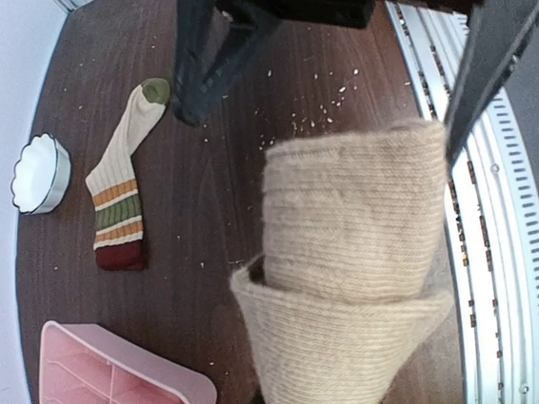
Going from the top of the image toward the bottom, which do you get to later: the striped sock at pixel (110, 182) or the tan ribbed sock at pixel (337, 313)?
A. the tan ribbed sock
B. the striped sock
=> A. the tan ribbed sock
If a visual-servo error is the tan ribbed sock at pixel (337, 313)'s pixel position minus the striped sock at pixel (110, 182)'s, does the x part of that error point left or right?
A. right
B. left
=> A. right
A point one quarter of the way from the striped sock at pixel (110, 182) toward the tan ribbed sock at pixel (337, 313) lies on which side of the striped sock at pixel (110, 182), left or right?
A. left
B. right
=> B. right
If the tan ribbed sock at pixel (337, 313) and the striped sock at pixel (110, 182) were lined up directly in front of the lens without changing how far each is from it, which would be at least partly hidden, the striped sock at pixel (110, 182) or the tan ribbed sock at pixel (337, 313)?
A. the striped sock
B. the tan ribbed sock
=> A. the striped sock
